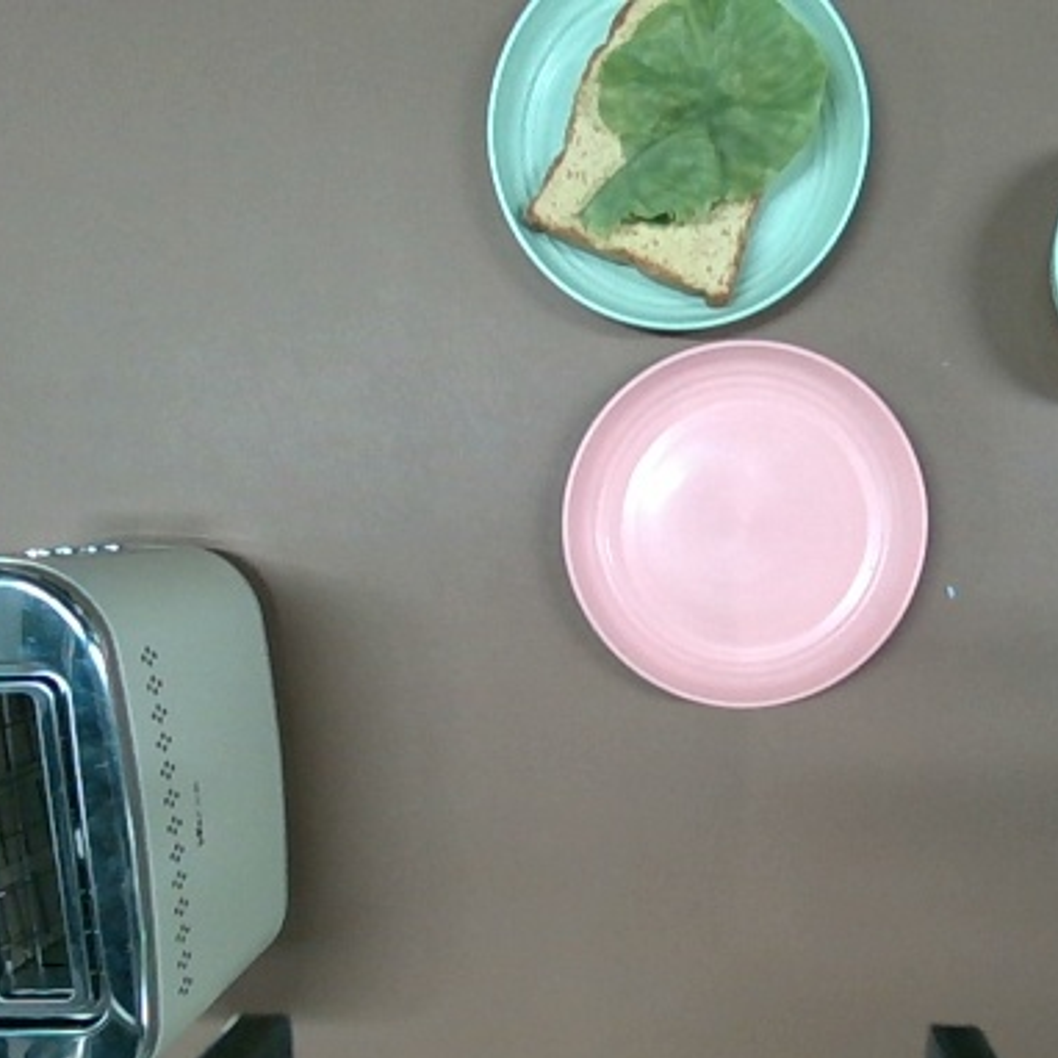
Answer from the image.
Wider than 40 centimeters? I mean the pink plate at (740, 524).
Nope.
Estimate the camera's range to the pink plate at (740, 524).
24.0 inches.
